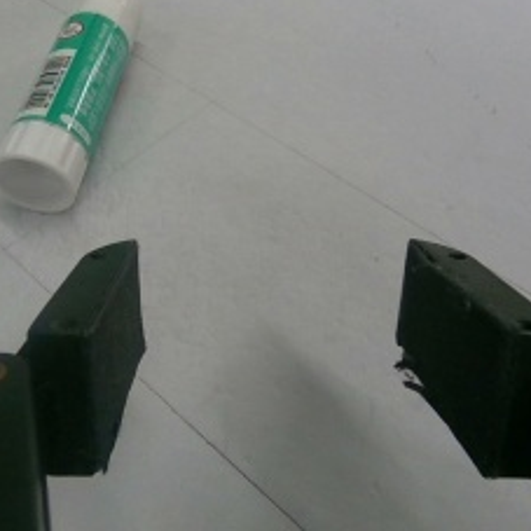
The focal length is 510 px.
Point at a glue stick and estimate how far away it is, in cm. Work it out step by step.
Location: (52, 136)
Opposite edges: (38, 78), (106, 109)
Size in pixels = √((106 − 38)² + (109 − 78)²) = 75 px
Actual size ≈ 2.2 cm
Depth = focal length × actual size / size in pixels = 510 × 2.2 / 75 = 15.0 cm
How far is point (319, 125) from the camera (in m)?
0.186
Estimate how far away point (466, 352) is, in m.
0.078
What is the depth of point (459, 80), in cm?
20.5
